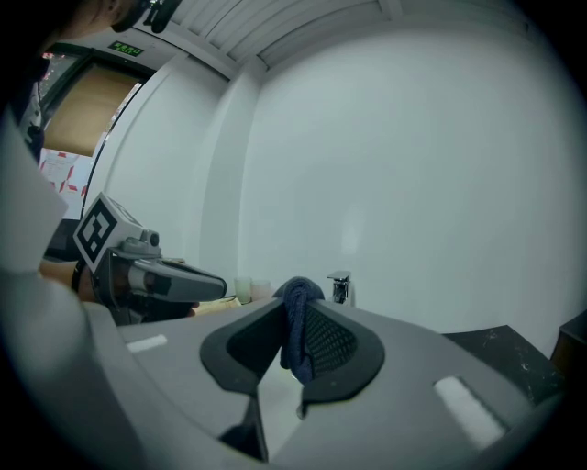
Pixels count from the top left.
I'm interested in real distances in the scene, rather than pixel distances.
what is distance between pixel (x=269, y=176) and pixel (x=304, y=176)

0.193 m

Judge whether pixel (x=310, y=142) lies more than 0.8 m away from the camera.

no

Between pixel (x=400, y=233) and pixel (x=362, y=271), which is further from where the shot was taken?

pixel (x=362, y=271)

Depth of pixel (x=269, y=176) from the viewer?

0.602 m

how far is it pixel (x=400, y=233) to pixel (x=304, y=111)

0.665 m

